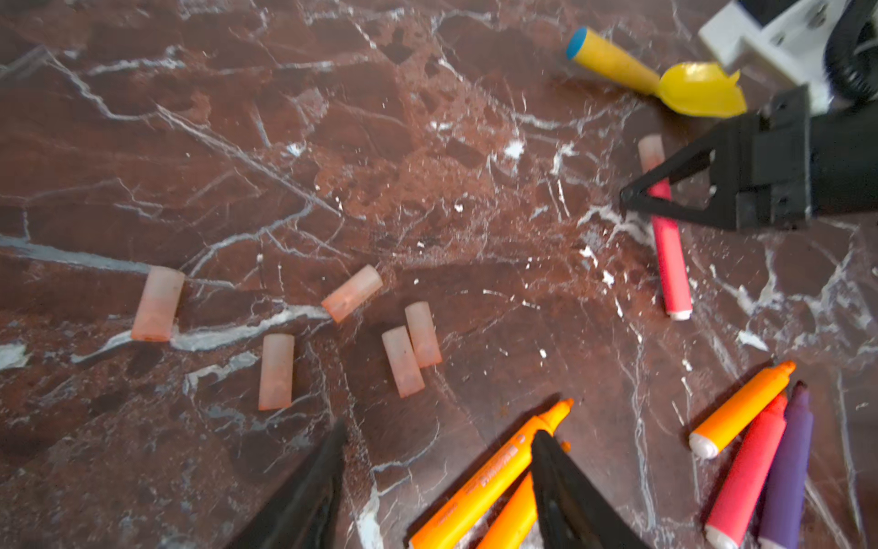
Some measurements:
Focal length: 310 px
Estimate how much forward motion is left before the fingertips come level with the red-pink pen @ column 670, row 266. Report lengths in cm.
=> 15.2
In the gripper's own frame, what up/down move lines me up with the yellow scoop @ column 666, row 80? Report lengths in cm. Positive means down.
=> -11.2
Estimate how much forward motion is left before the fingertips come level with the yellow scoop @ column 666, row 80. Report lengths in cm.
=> 31.6
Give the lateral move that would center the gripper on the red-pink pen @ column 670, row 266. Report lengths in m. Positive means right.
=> 0.183
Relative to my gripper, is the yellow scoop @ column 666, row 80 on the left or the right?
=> right
